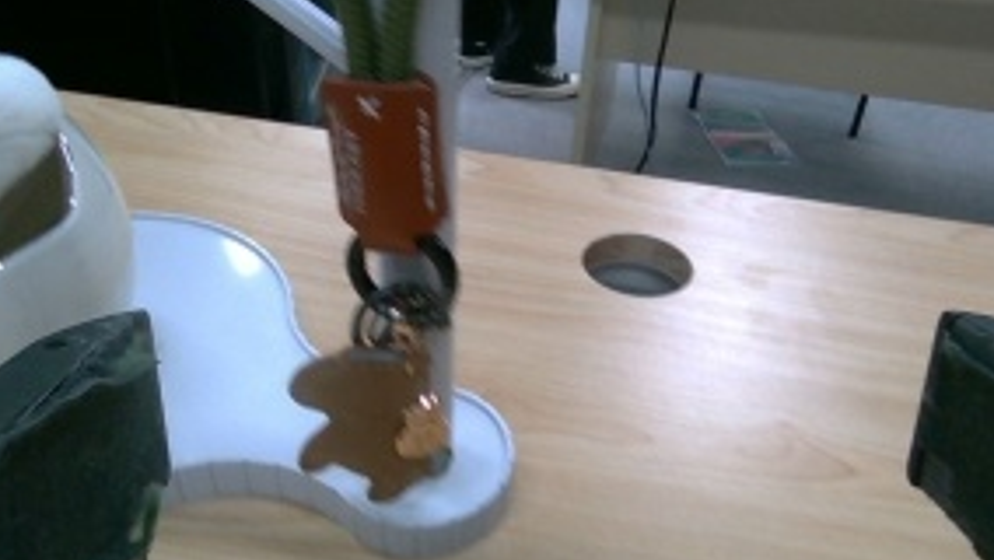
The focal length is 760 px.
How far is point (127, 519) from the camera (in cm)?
7.9
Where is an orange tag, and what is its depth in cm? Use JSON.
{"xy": [379, 113], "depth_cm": 14.5}
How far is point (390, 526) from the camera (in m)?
0.219
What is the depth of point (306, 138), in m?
0.438
